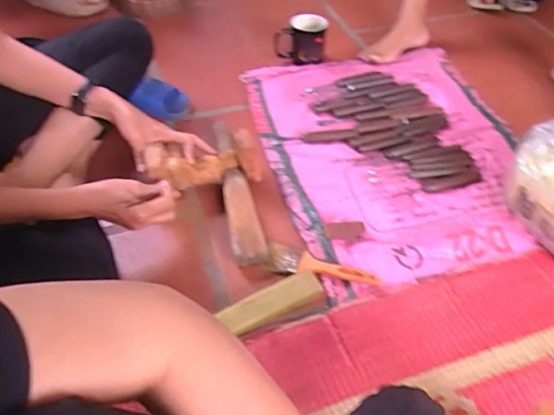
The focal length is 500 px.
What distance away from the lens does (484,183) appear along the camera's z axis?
85.1cm

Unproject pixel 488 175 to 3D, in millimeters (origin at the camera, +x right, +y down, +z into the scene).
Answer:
(379, -58, 866)

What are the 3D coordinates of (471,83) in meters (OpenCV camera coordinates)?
(0.433, -0.277, 1.069)

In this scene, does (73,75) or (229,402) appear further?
(73,75)

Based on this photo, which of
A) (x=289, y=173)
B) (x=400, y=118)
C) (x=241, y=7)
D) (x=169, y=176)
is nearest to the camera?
(x=169, y=176)

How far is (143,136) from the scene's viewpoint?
80.6 centimetres

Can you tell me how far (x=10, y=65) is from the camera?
78.2cm

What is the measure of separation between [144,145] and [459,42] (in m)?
0.812

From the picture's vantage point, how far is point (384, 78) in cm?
106.5

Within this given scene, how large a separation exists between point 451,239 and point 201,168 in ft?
1.360

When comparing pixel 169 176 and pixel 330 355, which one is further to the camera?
pixel 169 176

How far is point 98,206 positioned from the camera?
682mm

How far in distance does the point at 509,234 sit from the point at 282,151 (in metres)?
0.419

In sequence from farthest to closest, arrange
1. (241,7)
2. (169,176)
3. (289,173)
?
(241,7) → (289,173) → (169,176)

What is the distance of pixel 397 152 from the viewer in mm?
915

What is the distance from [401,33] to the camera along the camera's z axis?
112.4 cm

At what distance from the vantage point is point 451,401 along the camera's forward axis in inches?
23.96

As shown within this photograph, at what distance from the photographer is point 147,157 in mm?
798

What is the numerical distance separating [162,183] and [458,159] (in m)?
0.530

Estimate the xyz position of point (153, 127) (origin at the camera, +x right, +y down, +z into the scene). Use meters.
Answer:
(-0.199, -0.131, 0.810)

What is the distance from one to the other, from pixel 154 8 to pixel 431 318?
1018 mm

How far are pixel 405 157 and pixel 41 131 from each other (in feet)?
2.060
